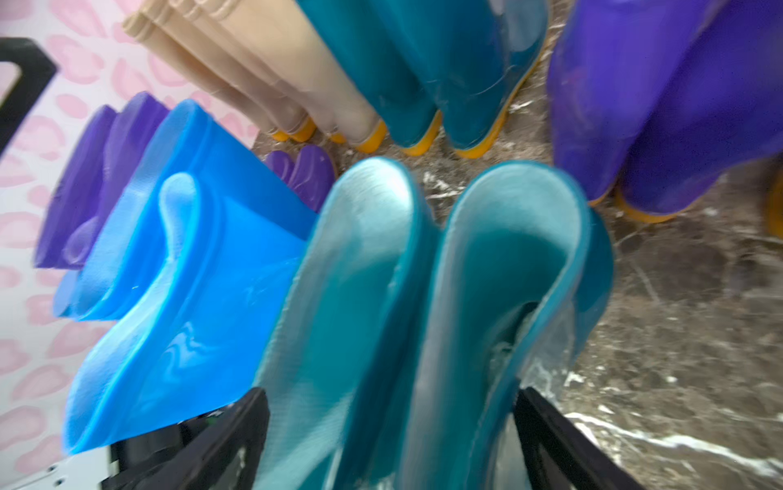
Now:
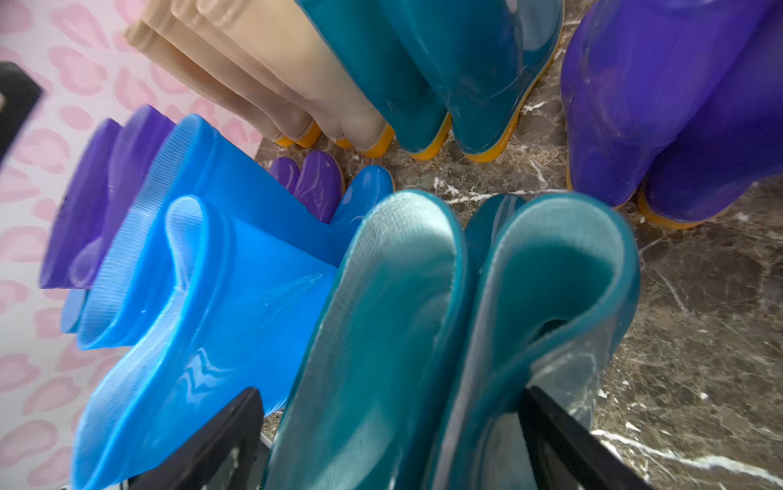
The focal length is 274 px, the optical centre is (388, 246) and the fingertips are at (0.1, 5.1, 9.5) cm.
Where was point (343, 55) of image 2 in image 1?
[335, 48]
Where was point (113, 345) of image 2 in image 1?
[105, 318]
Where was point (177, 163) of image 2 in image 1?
[172, 145]
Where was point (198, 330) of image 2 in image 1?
[184, 306]
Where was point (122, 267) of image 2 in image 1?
[116, 244]
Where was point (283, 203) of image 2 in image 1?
[274, 188]
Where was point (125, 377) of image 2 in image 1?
[118, 345]
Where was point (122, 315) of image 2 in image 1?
[113, 290]
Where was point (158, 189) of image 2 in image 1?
[152, 169]
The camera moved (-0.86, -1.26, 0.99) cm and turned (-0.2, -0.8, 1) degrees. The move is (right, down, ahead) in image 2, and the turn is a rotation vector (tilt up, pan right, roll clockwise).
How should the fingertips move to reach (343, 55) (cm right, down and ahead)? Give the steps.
In image 1: (335, 48)
Lens distortion: small
Corrected for the turn = (335, 48) rotated by (0.2, 0.8, -1) degrees = (335, 48)
Shift in x = 335 - 343 = -8 px, too small to triangulate
Depth ≈ 23.7 cm
Right of the camera ≈ -3.9 cm
Down from the camera ≈ -15.4 cm
From the fingertips = (right, down, depth) - fingertips = (-3.9, -15.4, 23.7) - (0.1, 5.1, 9.5) = (-4.0, -20.5, 14.2) cm
If I closed now, would that point be between the fingertips? no
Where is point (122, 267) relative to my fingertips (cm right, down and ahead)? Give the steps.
In image 1: (116, 244)
Lens distortion: small, but non-square pixels can throw off triangulation
Depth ≈ 18.9 cm
Right of the camera = (x - centre x) * depth / focal length = (122 - 388) * 18.9 / 274 = -18.3 cm
Down from the camera = (y - centre y) * depth / focal length = (267 - 246) * 18.9 / 274 = 1.4 cm
From the fingertips = (right, down, depth) - fingertips = (-18.3, 1.4, 18.9) - (0.1, 5.1, 9.5) = (-18.4, -3.7, 9.4) cm
If I closed now, would that point be between the fingertips? no
